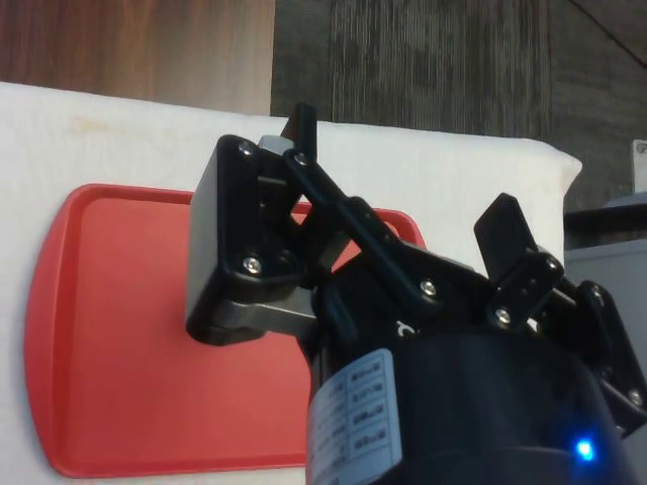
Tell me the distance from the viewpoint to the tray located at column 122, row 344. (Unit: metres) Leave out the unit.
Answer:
0.567
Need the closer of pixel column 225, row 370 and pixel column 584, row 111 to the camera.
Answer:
pixel column 225, row 370
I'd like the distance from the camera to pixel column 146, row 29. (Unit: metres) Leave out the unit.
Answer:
0.630
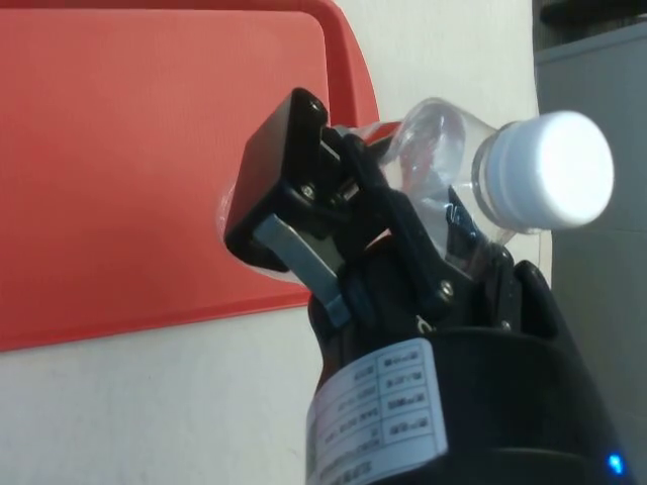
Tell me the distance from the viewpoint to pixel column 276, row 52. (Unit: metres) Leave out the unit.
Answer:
0.519
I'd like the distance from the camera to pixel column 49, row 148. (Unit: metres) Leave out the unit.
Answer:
0.471
